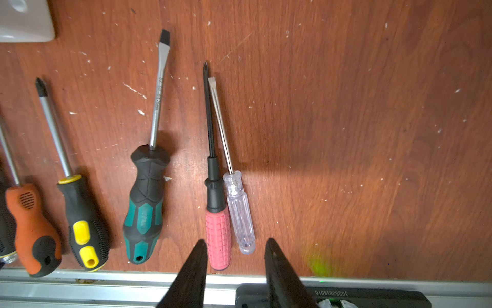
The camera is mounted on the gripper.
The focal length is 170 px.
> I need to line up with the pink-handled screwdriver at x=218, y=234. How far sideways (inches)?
Left: 0.6 inches
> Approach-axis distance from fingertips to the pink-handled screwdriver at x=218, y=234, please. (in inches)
1.6 inches
